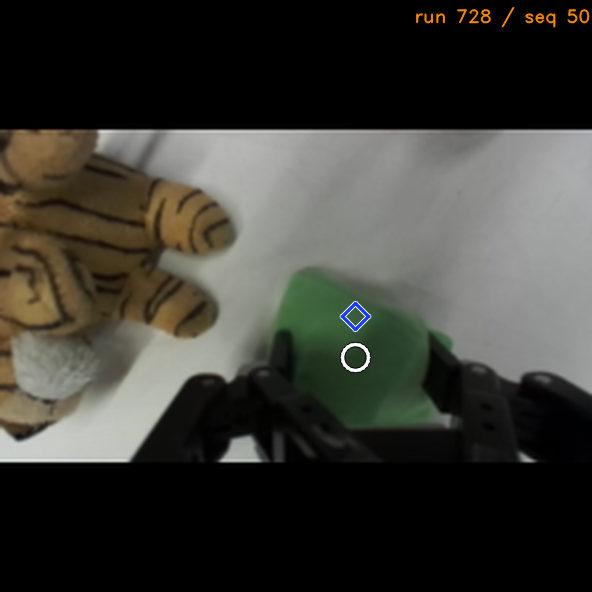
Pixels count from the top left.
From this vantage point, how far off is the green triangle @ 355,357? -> About 5.2 inches
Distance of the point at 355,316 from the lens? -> About 5.4 inches
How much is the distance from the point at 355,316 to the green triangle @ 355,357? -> About 0.7 inches
